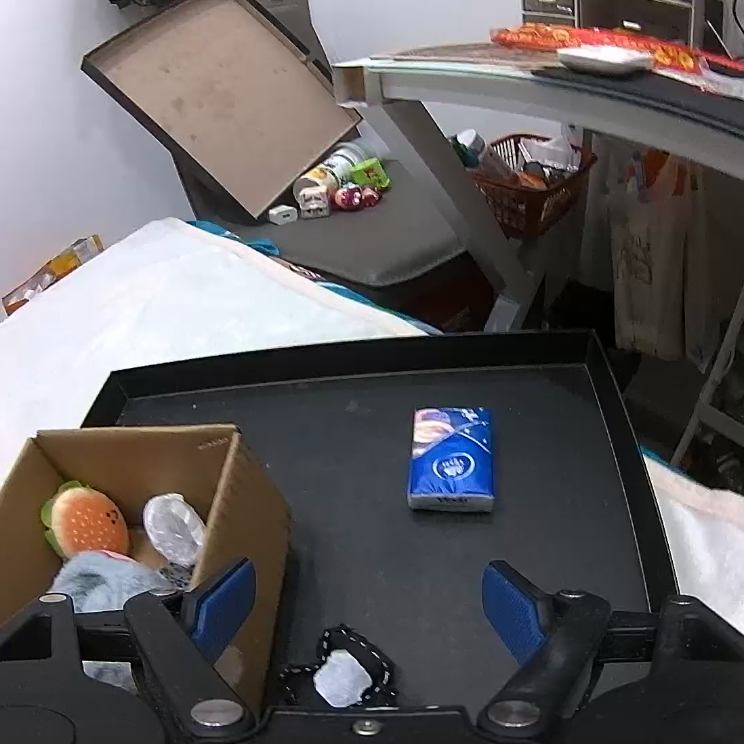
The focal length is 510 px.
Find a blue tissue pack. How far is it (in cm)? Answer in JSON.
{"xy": [453, 440], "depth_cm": 31.1}
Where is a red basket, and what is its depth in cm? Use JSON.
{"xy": [524, 211], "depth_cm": 52.4}
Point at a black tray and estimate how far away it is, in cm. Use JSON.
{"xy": [325, 412], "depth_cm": 37.2}
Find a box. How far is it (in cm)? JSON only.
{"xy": [16, 544], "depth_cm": 24.0}
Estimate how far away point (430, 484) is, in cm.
29.5
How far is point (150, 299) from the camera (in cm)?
54.2
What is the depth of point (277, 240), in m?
0.657
